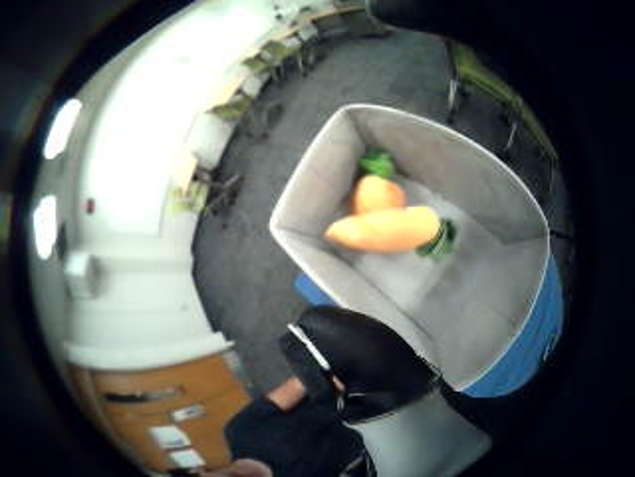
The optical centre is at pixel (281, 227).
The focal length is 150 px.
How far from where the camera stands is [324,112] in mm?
1216

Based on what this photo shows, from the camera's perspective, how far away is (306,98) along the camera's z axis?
1359 millimetres

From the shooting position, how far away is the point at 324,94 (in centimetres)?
124.0

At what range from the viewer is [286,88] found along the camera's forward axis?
1.566m

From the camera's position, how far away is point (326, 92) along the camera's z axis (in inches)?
48.57

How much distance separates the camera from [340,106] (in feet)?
3.708

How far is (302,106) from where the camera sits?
1372mm
